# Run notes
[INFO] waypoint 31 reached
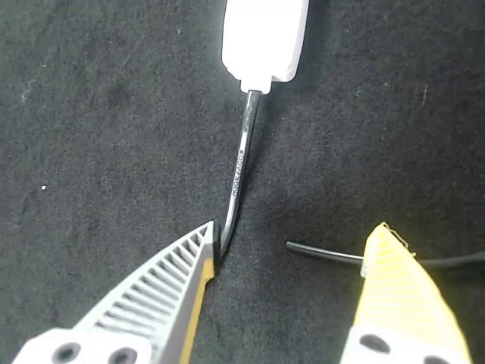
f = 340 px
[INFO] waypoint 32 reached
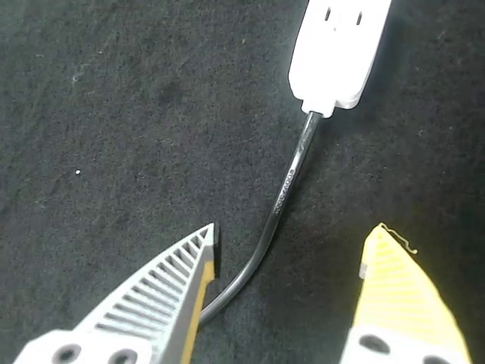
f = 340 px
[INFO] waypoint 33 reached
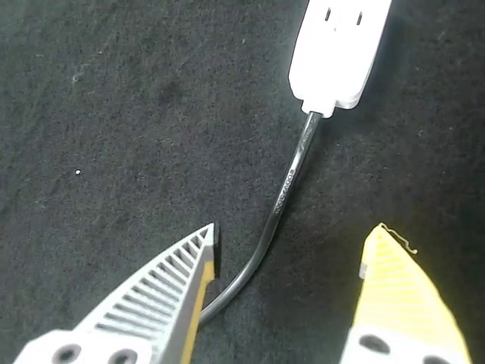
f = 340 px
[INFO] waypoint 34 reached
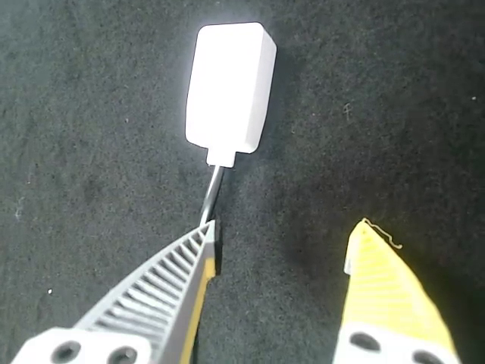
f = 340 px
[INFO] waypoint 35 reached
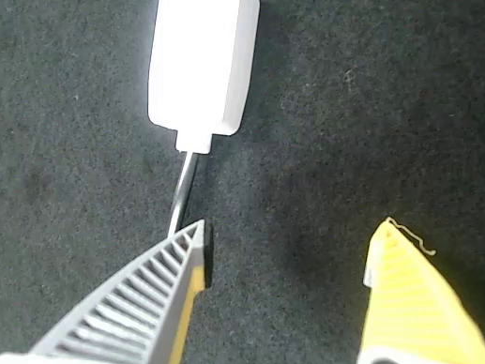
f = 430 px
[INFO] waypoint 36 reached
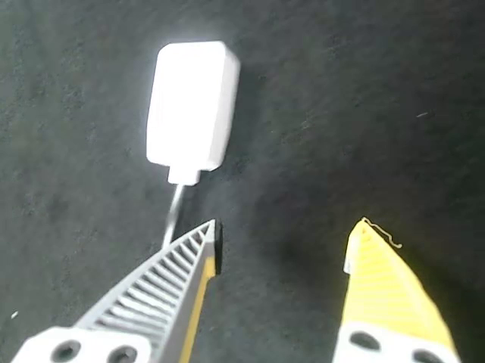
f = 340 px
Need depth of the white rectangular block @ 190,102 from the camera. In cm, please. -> 14.1 cm
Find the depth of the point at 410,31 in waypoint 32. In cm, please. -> 14.3 cm
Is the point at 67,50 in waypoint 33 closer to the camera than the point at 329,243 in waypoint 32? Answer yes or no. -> No
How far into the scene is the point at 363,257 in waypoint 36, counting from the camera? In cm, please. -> 10.6 cm
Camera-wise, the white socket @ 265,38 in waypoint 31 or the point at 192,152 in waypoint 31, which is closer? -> The white socket @ 265,38 in waypoint 31
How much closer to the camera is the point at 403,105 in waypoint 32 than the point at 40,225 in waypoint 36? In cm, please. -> 4.7 cm
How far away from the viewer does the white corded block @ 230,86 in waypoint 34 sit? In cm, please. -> 13.7 cm
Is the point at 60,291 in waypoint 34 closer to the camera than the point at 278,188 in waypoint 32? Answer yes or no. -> No
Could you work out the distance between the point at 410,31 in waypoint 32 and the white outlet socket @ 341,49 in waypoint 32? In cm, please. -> 3.6 cm
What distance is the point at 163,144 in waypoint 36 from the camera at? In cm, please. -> 14.5 cm
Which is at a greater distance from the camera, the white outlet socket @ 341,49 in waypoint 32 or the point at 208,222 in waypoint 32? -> The point at 208,222 in waypoint 32
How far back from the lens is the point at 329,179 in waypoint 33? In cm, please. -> 14.2 cm
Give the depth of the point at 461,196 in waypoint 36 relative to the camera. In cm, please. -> 12.1 cm
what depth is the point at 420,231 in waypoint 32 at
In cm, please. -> 13.1 cm
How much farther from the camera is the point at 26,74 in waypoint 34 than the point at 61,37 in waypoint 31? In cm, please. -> 3.3 cm
